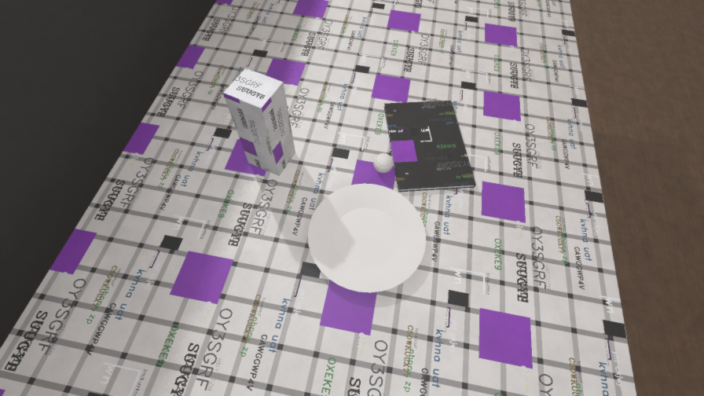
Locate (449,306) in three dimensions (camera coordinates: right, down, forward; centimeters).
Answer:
(16.7, 18.5, 63.6)

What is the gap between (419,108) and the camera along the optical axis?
0.846 m

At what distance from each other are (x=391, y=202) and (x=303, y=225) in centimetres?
17.5

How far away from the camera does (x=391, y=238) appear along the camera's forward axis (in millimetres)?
691

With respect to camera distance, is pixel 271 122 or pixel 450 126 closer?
pixel 271 122

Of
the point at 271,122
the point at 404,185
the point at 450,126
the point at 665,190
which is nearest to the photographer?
the point at 271,122

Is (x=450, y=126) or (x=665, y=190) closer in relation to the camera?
(x=450, y=126)

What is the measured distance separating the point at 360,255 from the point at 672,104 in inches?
96.69

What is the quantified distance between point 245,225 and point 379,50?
568 millimetres

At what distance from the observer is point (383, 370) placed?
583 millimetres

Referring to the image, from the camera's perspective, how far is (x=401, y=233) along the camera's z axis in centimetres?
69.4

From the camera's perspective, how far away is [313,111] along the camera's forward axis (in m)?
0.846

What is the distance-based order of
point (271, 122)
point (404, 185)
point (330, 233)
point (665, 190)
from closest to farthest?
1. point (271, 122)
2. point (330, 233)
3. point (404, 185)
4. point (665, 190)

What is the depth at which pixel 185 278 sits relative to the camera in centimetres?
64.7

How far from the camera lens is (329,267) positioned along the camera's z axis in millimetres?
649

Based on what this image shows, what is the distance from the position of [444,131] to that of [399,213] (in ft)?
0.760

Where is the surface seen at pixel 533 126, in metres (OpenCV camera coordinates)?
(0.413, -0.161, 0.841)

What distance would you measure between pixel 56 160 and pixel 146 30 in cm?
39.2

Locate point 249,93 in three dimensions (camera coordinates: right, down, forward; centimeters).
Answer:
(-16.6, -16.9, 60.0)

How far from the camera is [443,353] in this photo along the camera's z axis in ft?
1.963

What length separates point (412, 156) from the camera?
0.777m

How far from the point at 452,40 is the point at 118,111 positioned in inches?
33.39
